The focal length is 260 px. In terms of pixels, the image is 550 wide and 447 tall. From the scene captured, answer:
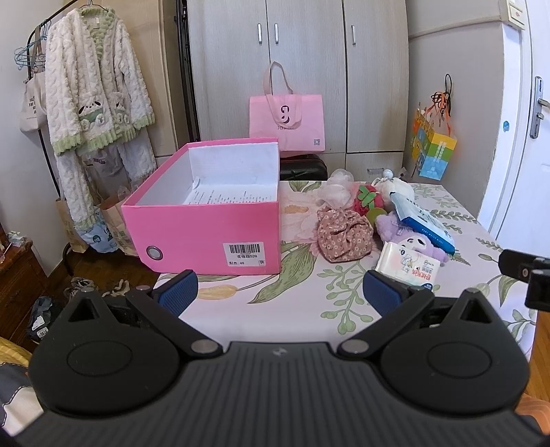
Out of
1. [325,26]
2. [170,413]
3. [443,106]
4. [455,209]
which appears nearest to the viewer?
[170,413]

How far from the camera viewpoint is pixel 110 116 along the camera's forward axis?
2.729ft

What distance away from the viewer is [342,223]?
1.213 ft

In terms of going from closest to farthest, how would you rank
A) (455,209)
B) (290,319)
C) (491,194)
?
(290,319) < (455,209) < (491,194)

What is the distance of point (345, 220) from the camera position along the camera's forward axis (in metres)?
0.373

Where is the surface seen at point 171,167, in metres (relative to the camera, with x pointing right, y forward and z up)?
(-0.200, 0.446, 0.084)

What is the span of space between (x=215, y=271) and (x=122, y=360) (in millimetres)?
285

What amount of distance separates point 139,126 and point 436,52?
137.6 centimetres

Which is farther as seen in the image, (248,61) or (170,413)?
(248,61)

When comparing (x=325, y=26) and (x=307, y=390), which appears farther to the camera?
(x=325, y=26)

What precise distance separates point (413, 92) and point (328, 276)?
119.6 centimetres

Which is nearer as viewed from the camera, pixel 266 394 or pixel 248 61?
pixel 266 394

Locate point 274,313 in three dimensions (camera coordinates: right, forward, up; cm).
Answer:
(-0.4, 27.8, -11.6)

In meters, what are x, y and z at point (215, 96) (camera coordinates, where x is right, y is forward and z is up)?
(-0.282, 1.051, 0.523)

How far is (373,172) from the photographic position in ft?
4.272

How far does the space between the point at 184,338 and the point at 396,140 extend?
1.384 metres

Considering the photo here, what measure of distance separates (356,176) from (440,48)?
2.604ft

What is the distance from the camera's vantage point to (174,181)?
463 millimetres

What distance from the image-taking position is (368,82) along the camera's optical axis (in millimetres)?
1054

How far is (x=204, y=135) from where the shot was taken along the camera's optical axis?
1136mm

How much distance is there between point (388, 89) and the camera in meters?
1.075

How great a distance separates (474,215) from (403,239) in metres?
0.640

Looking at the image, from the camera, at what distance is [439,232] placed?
33.7 cm
